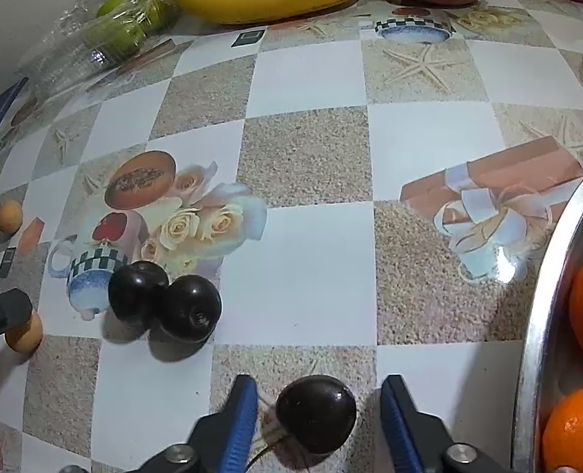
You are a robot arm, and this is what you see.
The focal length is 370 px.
1. How far is the spot at column 350, row 371 from where the picture was taken (centimetres)? No need to be exact. Tell me briefly.
Depth: 13 centimetres.
2. Give me the direct distance from the spot at column 350, row 371 to the spot at column 393, row 448. In centimetres, please. No need to be exact. Tell me briefly.
Straight line: 4 centimetres.
3. I want to know how far the spot at column 466, row 203 is from the camera. In centimetres, please. No need to be exact. Tell me briefly.
It's 14 centimetres away.
